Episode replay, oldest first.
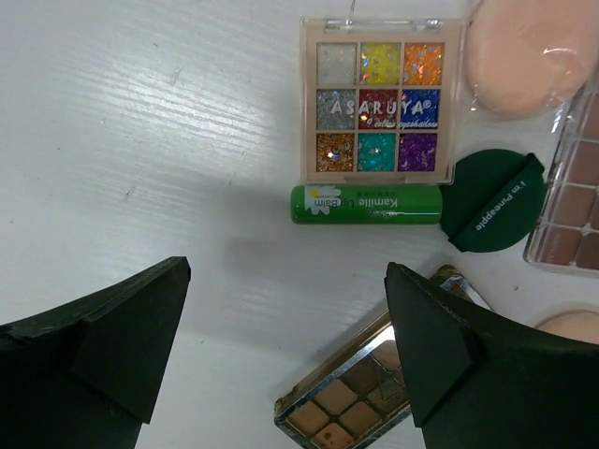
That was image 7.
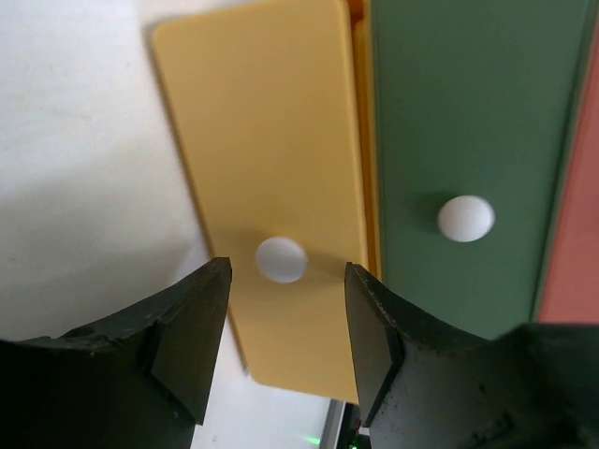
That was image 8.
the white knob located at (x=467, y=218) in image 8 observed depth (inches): 5.9
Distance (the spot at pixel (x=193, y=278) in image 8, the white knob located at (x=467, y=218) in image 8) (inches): 4.3
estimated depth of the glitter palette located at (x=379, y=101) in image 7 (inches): 6.6
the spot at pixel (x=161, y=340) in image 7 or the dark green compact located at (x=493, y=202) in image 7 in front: spot at pixel (x=161, y=340) in image 7
